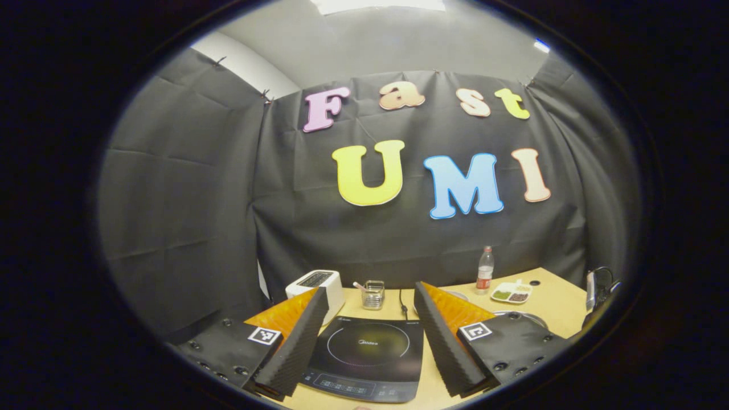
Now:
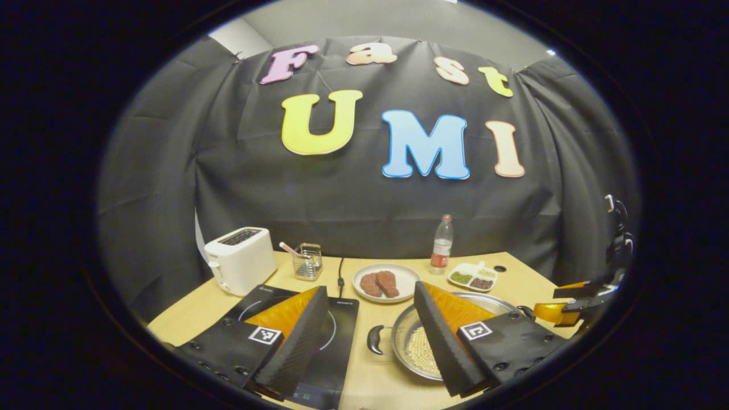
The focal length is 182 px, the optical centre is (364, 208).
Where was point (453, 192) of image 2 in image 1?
[491, 223]
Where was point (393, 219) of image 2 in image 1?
[443, 254]
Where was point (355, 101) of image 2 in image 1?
[399, 152]
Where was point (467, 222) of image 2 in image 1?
[505, 248]
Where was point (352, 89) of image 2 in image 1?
[394, 139]
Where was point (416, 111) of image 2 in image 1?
[452, 155]
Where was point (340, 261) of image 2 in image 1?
[399, 291]
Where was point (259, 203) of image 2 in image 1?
[322, 246]
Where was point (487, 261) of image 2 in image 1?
[523, 278]
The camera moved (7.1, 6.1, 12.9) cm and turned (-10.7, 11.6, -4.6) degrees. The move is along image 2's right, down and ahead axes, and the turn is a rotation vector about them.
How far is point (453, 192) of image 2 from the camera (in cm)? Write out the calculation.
In image 1: (491, 223)
Lens distortion: too large to triangulate
Depth by eye ≈ 70.5 cm
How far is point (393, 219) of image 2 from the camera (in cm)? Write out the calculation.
In image 1: (443, 254)
Lens distortion: too large to triangulate
Depth by eye ≈ 73.7 cm
